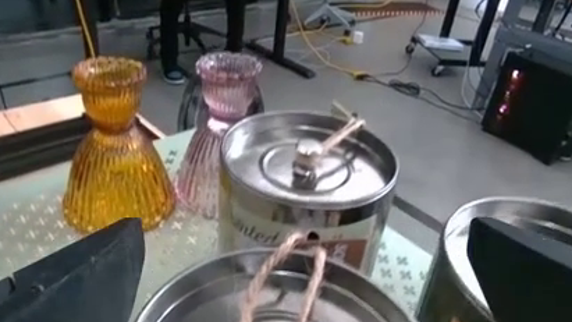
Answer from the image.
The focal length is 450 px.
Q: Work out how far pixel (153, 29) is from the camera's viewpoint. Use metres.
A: 3.357 metres
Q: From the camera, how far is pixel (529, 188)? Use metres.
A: 2.241 metres
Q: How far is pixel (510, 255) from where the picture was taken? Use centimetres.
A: 9.3 centimetres
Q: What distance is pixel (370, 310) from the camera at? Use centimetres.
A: 12.8 centimetres
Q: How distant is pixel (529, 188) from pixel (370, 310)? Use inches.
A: 95.2 inches
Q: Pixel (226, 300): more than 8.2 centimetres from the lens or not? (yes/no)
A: yes
